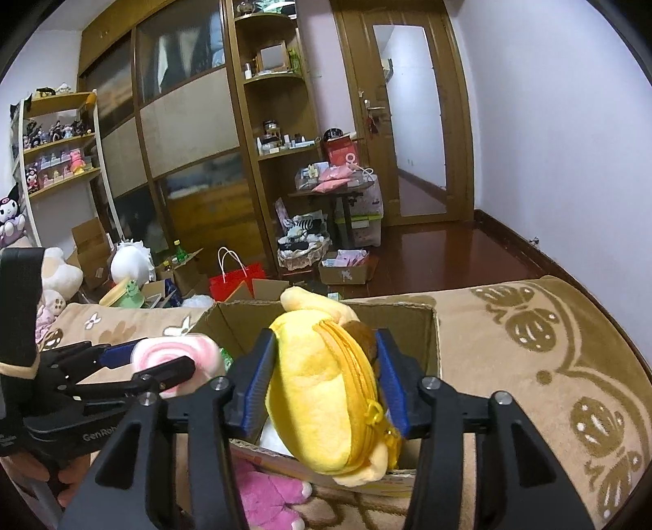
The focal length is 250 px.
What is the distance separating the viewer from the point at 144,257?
94.1cm

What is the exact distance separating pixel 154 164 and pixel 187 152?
26.5cm

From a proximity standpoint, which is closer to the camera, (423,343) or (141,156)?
(423,343)

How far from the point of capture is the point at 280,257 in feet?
4.268

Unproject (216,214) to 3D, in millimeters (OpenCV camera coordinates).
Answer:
(-663, -308, 1405)

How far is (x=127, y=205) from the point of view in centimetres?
137.5

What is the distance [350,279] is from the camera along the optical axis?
1.248 m

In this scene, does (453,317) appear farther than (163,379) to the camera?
Yes

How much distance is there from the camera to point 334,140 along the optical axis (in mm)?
1494

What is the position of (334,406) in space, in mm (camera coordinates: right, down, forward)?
(4, 58, 91)

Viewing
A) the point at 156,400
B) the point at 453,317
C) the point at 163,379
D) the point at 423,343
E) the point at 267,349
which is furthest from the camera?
the point at 453,317

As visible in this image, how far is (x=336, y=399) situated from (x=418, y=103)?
6.633 feet

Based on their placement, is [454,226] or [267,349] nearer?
[267,349]

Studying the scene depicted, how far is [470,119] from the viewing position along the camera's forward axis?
57.76 inches

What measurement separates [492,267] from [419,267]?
465 millimetres

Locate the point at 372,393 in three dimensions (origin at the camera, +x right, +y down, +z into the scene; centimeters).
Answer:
(1.9, 5.3, 9.3)

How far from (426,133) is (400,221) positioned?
73.9cm

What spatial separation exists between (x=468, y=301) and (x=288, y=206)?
51.37 inches

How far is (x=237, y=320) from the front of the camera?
28.6 cm

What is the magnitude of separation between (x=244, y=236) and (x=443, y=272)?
1172 millimetres

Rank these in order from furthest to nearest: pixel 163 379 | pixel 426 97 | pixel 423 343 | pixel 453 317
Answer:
pixel 426 97
pixel 453 317
pixel 423 343
pixel 163 379

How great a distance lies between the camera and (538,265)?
3.575 ft

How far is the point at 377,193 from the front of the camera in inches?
57.11
